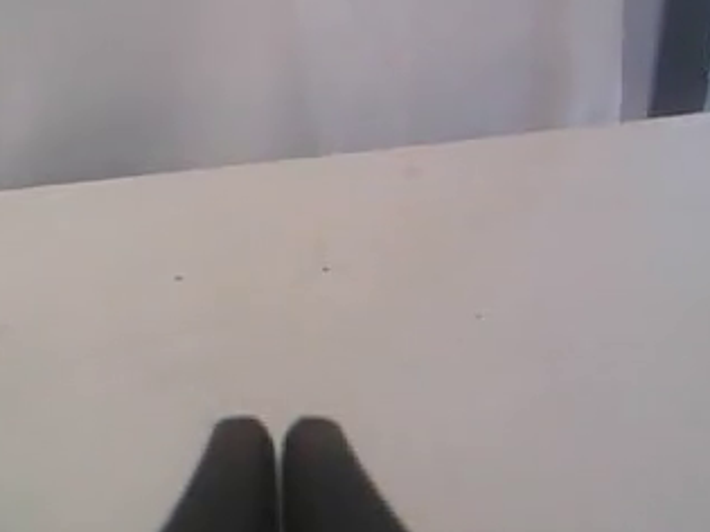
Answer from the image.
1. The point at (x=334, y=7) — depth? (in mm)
721 mm
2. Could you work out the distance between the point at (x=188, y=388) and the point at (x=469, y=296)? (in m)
0.16 m
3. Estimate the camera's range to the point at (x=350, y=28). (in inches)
29 in
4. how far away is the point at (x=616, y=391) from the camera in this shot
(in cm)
56 cm
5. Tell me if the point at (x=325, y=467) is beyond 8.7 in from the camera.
No
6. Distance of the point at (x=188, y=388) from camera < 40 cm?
No
